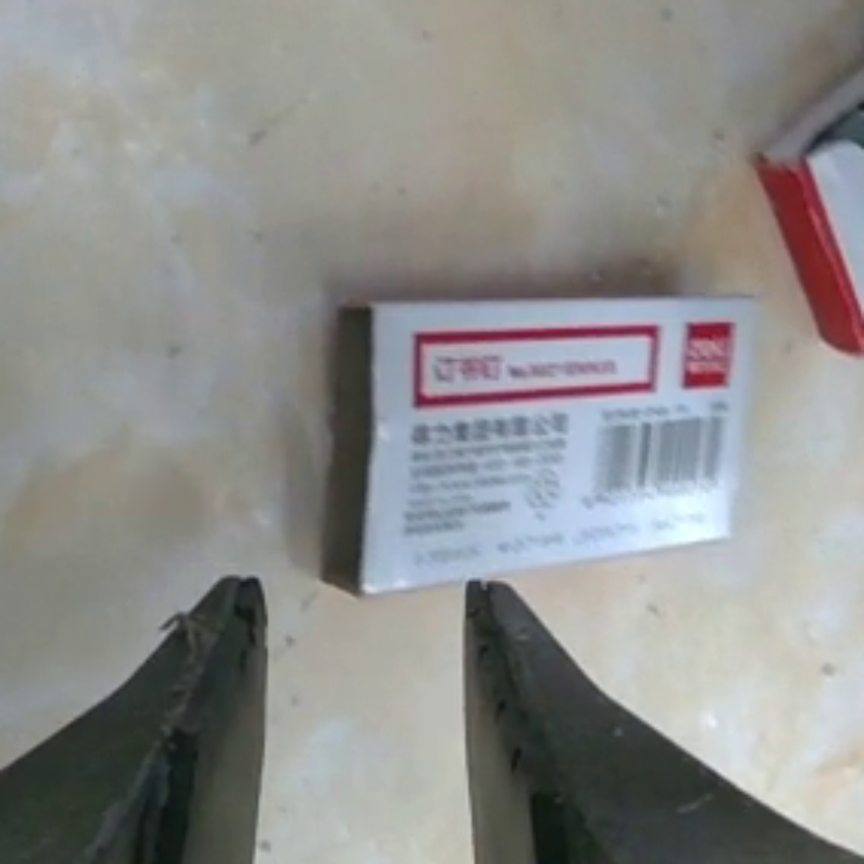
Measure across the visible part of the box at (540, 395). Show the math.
Actual size ≈ 3.8 cm
Edge pixels: (538, 303), (544, 565)
Size in pixels = √((544 − 538)² + (565 − 303)²) = 262 px
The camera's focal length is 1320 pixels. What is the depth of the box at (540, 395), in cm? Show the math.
Distance = focal length × actual size ÷ size in pixels = 1320 × 3.8 ÷ 262 = 19.1 cm
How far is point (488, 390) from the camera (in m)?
0.18
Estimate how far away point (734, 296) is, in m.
0.20
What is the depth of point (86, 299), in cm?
15.8
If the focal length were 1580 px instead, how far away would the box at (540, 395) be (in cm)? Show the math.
Distance = focal length × actual size ÷ size in pixels = 1580 × 3.8 ÷ 262 = 22.9 cm
